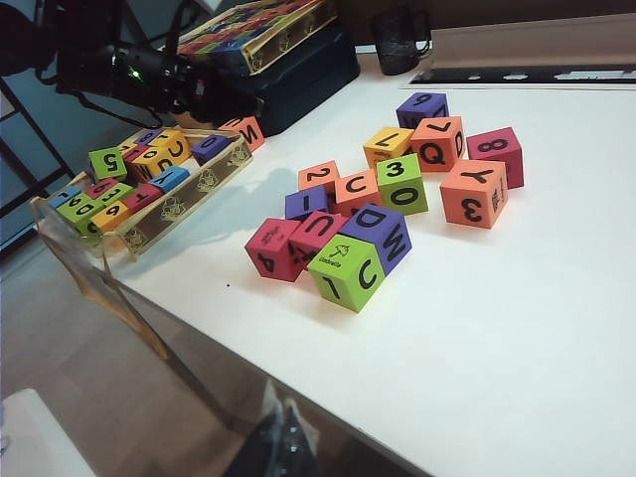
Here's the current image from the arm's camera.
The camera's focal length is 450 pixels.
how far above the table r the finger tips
The drop is 25.4 centimeters.
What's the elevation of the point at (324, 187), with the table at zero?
Its height is 4.8 centimeters.
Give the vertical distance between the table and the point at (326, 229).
Its height is 4.9 centimeters.
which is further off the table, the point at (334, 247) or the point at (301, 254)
It's the point at (334, 247).
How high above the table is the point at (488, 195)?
It's 4.3 centimeters up.
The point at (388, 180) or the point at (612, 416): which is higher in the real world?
It's the point at (388, 180).
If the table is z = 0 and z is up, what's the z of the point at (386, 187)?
Its height is 4.5 centimeters.
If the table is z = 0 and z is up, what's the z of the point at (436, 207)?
Its height is 0.0 centimeters.
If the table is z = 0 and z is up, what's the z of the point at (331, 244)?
Its height is 5.0 centimeters.
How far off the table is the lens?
The camera is at 33.6 centimeters.
